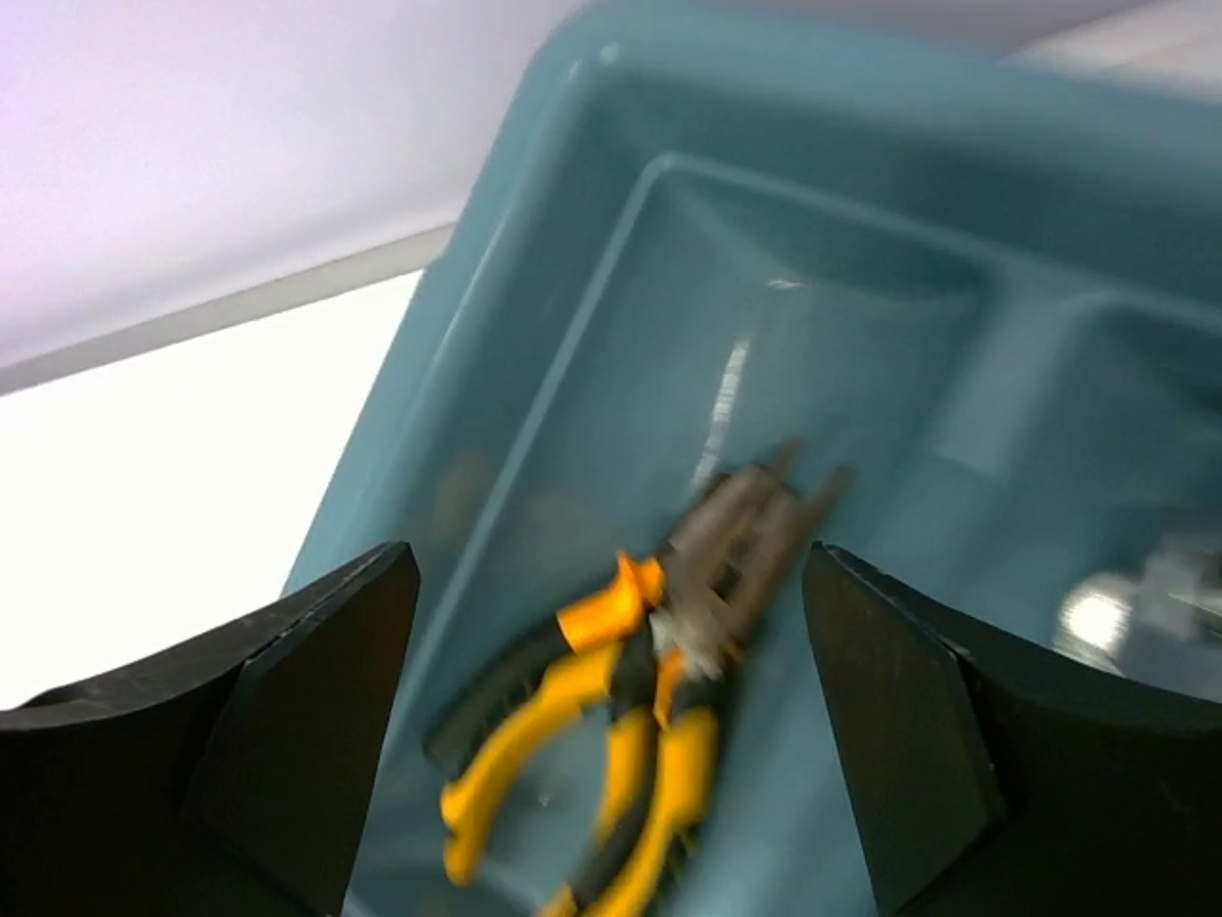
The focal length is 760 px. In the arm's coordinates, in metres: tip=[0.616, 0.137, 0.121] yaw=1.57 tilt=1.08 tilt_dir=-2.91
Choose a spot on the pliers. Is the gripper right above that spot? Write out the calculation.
Pliers: at (652, 644)
Where the gripper would land: (726, 570)
Error right in the image ≈ -0.023 m
Error up in the image ≈ -0.022 m
Image right, in the arm's axes = (cos(yaw), sin(yaw)) = (cos(1.57), sin(1.57)) = (0.001, 1.000)
Image up, in the arm's axes = (-sin(yaw), cos(yaw)) = (-1.000, 0.001)
Move = error right · image right + error up · image up = -0.023 · (0.001, 1.000) + (-0.022) · (-1.000, 0.001) = (0.022, -0.023) m
New position = tip + move = (0.616, 0.137) + (0.022, -0.023) = (0.638, 0.114) m
Distance to move = √(0.022² + (-0.023)²) = 0.032 m
Lined up (within 0.02 m)? 0.032 ≥ 0.02, so no
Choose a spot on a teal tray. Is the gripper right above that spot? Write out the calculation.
Teal tray: at (749, 230)
Where the gripper would land: (726, 570)
Error right in the image ≈ 0.014 m
Error up in the image ≈ 0.103 m
Image right, in the arm's axes = (cos(yaw), sin(yaw)) = (cos(1.57), sin(1.57)) = (0.001, 1.000)
Image up, in the arm's axes = (-sin(yaw), cos(yaw)) = (-1.000, 0.001)
Move = error right · image right + error up · image up = 0.014 · (0.001, 1.000) + 0.103 · (-1.000, 0.001) = (-0.103, 0.014) m
New position = tip + move = (0.616, 0.137) + (-0.103, 0.014) = (0.513, 0.151) m
Distance to move = √((-0.103)² + 0.014²) = 0.104 m
Lined up (within 0.02 m)? 0.104 ≥ 0.02, so no
